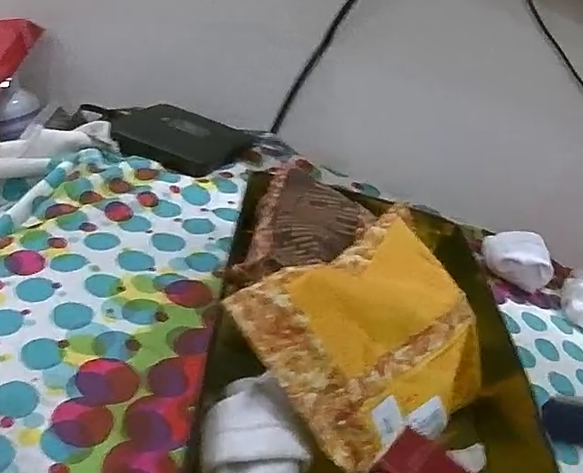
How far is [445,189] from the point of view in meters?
0.550

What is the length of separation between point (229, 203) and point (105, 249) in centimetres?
12.3

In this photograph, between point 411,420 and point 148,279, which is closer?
point 411,420

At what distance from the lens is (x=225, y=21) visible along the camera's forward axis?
1.730 ft

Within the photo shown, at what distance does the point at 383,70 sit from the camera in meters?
0.517

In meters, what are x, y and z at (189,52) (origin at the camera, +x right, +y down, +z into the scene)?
(-0.098, -0.197, 0.549)

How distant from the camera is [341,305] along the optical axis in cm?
22.0

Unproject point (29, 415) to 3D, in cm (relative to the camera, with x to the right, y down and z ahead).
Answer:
(-12.1, 7.9, 22.3)

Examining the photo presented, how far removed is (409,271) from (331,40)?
1.076 ft

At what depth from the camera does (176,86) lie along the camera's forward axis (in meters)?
0.568

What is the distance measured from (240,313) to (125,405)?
91 mm

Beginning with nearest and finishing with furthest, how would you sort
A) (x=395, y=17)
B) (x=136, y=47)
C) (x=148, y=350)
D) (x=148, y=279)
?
1. (x=148, y=350)
2. (x=148, y=279)
3. (x=395, y=17)
4. (x=136, y=47)

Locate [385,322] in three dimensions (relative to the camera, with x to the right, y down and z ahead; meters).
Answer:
(0.039, 0.035, 0.225)

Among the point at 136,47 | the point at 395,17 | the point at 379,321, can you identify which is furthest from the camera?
the point at 136,47

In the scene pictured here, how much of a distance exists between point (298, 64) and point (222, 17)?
8.8cm

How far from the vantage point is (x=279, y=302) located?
0.677 feet

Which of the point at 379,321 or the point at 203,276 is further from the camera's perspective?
the point at 203,276

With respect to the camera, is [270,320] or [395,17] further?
[395,17]

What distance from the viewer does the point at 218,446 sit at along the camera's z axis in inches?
7.37

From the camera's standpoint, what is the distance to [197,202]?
0.439 m

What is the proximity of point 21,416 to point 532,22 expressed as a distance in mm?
514

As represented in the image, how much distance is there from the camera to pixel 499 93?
497 millimetres

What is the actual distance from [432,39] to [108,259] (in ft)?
1.174
